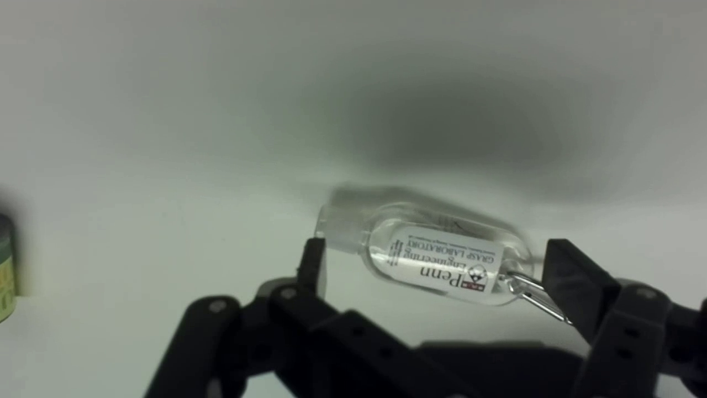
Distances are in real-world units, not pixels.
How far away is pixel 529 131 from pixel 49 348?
1.132 ft

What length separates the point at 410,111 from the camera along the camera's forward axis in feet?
0.586

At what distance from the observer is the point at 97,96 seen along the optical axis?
0.681 ft

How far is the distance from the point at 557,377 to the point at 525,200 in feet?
0.358

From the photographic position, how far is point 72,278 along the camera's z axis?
0.260 metres

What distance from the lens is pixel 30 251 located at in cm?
25.9

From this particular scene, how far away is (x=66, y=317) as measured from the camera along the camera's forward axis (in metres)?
0.276

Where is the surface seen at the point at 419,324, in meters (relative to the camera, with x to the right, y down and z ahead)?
(0.035, 0.068, 0.220)

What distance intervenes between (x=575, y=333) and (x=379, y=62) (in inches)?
6.46

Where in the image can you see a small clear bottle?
[436, 256]

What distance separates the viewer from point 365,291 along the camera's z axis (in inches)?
8.62

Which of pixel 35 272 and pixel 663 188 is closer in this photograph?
pixel 663 188

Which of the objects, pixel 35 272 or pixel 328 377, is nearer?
pixel 328 377

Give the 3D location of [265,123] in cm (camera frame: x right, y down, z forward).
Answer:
(-4.3, -3.7, 19.4)

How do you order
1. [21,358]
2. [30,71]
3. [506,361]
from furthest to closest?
[21,358] → [30,71] → [506,361]

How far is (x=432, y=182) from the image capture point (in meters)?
0.188

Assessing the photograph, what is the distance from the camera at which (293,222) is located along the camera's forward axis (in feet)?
0.693

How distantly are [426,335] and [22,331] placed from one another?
28.7 cm
